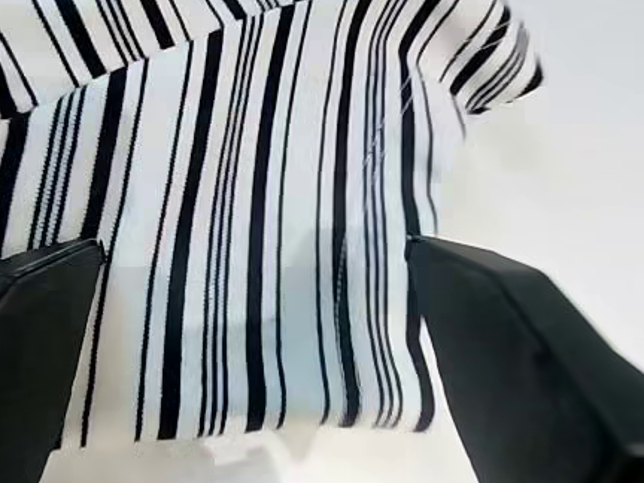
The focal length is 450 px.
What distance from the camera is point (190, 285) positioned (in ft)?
0.345

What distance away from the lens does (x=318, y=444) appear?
110 millimetres

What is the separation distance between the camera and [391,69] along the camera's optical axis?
137 mm

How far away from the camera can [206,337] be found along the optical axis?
0.104 m

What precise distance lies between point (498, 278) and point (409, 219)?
0.056 m

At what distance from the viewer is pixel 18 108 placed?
93 millimetres

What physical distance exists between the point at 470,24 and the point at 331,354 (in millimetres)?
108

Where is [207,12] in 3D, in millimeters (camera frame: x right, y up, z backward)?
(-31, 63, -119)

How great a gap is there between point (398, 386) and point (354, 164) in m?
0.059

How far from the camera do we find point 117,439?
94 mm

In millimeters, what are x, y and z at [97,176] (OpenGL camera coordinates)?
(-52, 15, -99)

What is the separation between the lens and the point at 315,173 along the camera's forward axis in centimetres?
12.3

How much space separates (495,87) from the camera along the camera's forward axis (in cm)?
15.1

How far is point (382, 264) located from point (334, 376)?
3.1 centimetres

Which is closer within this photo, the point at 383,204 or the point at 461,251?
the point at 461,251

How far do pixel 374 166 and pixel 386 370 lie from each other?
5.4 cm

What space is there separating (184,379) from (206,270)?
0.025m

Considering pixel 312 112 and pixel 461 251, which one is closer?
pixel 461 251

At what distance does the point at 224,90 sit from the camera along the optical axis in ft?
0.384

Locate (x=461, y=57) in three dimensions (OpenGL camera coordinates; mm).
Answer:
(42, 57, -145)
